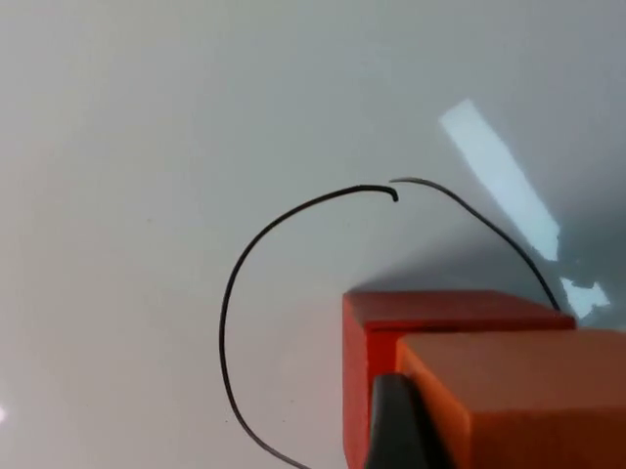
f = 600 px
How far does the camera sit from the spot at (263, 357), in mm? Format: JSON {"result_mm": 195}
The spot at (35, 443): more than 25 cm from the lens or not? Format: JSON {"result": false}
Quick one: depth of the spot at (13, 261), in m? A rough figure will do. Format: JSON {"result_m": 0.19}
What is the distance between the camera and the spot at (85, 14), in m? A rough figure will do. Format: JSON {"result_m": 0.19}
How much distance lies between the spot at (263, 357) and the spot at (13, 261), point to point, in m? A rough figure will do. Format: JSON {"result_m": 0.08}
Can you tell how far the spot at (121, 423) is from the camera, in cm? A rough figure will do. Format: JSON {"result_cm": 19}
